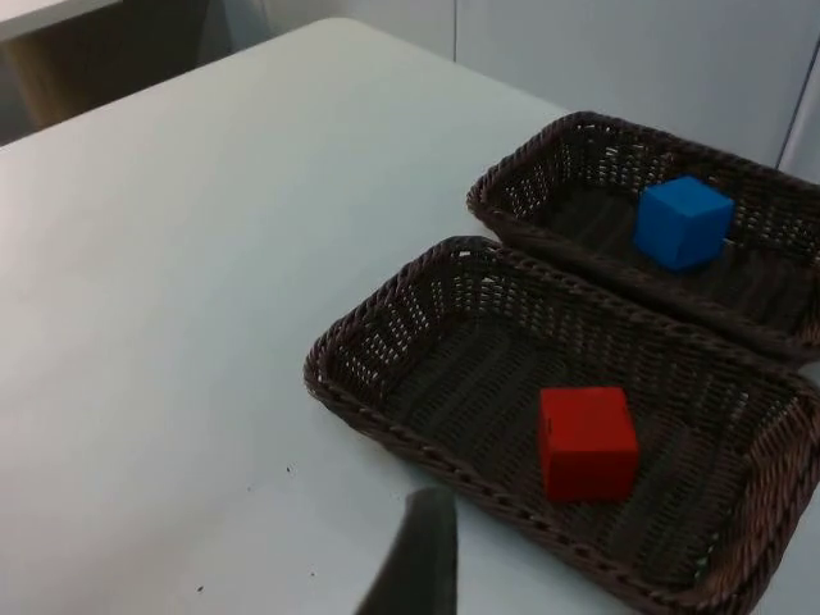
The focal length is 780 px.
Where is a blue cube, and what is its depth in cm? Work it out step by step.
Location: (684, 217)
Opposite edges: (666, 267), (695, 179)
Size in pixels = √((695 − 666)² + (267 − 179)²) = 93 px
Actual size ≈ 7.3 cm
Distance from the camera = focal length × actual size ÷ size in pixels = 780 × 7.3 ÷ 93 = 61.2 cm
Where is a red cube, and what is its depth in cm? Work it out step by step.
Location: (587, 438)
Opposite edges: (587, 389), (590, 500)
Size in pixels = √((590 − 587)² + (500 − 389)²) = 111 px
Actual size ≈ 6.7 cm
Distance from the camera = focal length × actual size ÷ size in pixels = 780 × 6.7 ÷ 111 = 47.1 cm
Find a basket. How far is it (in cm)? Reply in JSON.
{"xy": [437, 368], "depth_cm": 55.8}
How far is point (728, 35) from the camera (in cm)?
68.1
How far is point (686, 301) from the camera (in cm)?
52.1
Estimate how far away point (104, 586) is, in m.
0.460
